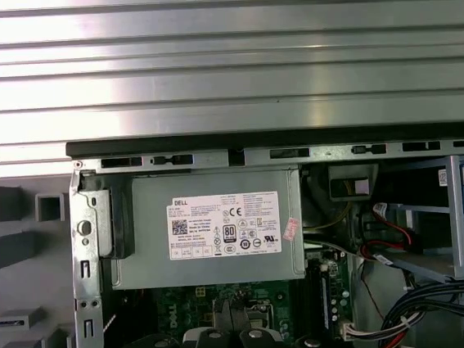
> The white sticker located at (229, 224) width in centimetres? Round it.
Roughly 4 centimetres.
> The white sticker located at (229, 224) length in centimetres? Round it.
Roughly 8 centimetres.
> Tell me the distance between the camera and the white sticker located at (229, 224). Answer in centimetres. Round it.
Roughly 22 centimetres.
